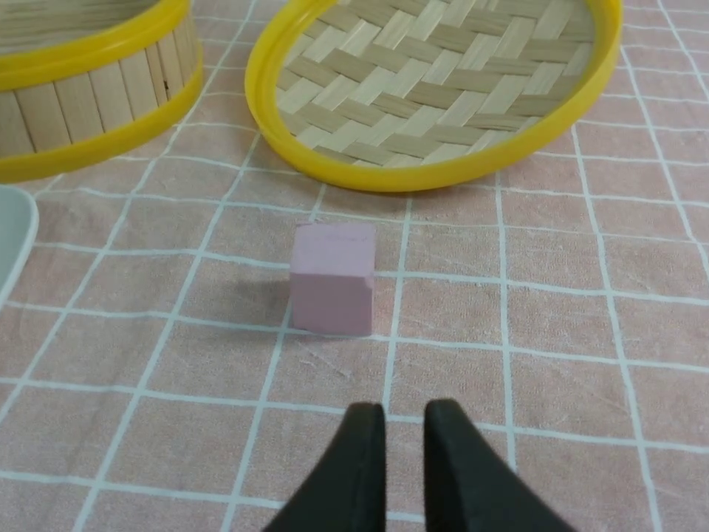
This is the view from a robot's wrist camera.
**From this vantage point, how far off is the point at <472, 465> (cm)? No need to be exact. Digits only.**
9

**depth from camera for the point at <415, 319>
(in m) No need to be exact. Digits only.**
0.30

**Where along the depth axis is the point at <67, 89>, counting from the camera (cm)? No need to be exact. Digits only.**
36

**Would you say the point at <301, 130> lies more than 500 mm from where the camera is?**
no

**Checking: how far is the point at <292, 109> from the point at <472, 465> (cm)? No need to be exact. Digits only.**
36

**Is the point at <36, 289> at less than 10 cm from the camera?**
no

